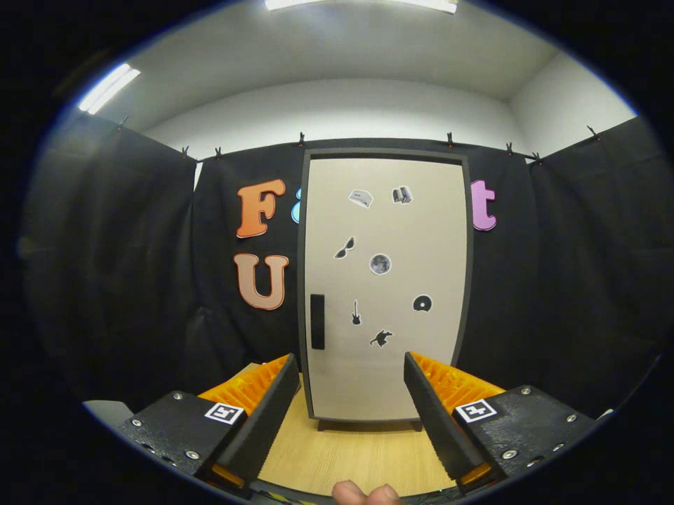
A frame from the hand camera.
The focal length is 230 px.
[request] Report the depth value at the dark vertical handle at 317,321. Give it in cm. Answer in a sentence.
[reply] Along the camera's viewing axis, the dark vertical handle at 317,321 is 45.1 cm out.
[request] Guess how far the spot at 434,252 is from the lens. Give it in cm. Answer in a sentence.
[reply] The distance from the camera to the spot at 434,252 is 42.4 cm.
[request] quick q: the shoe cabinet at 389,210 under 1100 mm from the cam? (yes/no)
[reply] yes
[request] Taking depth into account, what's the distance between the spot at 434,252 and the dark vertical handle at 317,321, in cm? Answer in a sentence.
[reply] A straight line from the spot at 434,252 to the dark vertical handle at 317,321 would be 28.6 cm long.
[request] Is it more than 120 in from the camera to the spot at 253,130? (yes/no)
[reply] no
